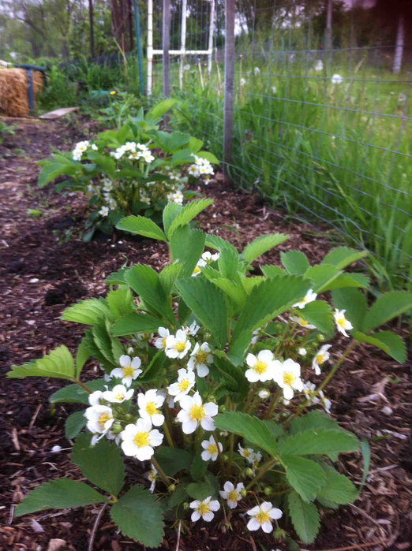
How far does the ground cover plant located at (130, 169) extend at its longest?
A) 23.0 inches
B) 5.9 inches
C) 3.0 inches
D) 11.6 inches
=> D)
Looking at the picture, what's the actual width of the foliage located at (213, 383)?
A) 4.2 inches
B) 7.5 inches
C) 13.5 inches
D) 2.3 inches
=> C)
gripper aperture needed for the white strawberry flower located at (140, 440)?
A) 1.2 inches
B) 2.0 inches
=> A)
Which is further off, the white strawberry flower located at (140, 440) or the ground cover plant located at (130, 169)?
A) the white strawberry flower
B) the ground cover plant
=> B)
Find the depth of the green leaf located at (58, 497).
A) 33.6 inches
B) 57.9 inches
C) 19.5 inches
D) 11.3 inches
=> C)
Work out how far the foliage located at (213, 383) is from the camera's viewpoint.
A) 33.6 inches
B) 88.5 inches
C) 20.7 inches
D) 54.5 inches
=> C)
